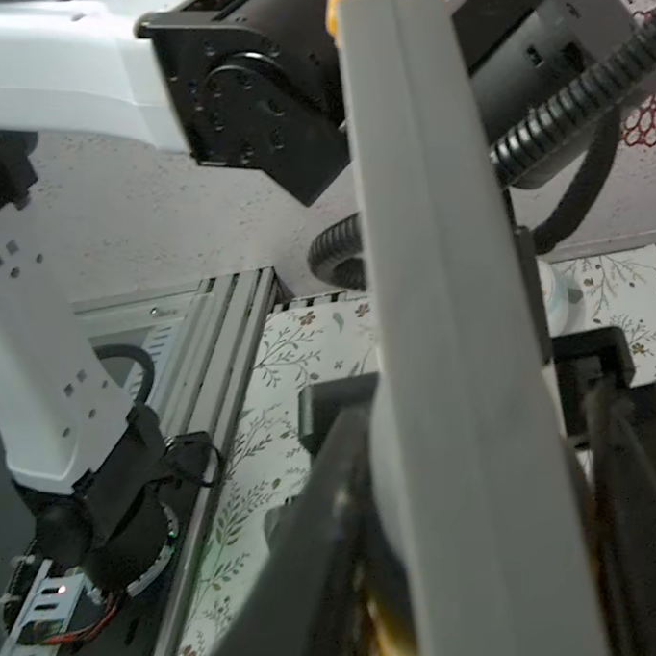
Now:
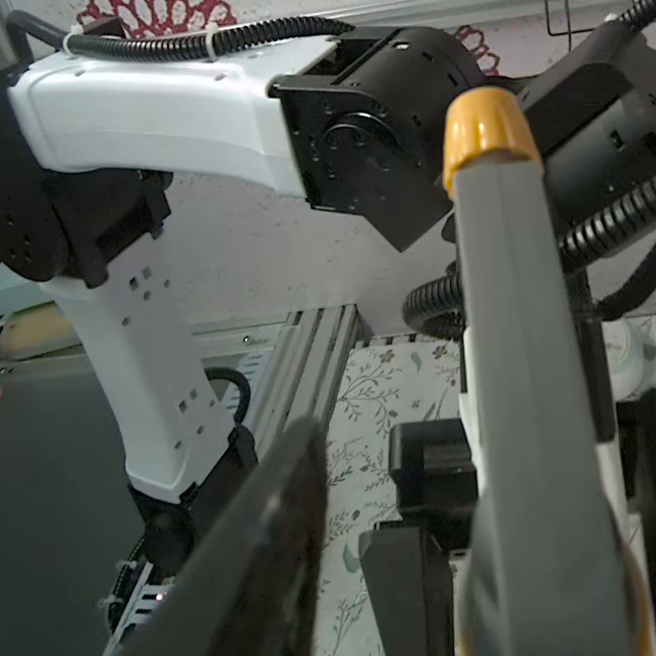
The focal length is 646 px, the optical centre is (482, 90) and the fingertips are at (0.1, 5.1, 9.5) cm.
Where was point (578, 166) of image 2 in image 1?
[497, 86]
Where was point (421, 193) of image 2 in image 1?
[323, 138]
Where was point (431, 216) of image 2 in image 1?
[337, 161]
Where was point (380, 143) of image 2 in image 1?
[272, 85]
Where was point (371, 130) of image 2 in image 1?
[261, 71]
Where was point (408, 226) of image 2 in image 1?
[312, 176]
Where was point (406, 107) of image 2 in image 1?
[302, 45]
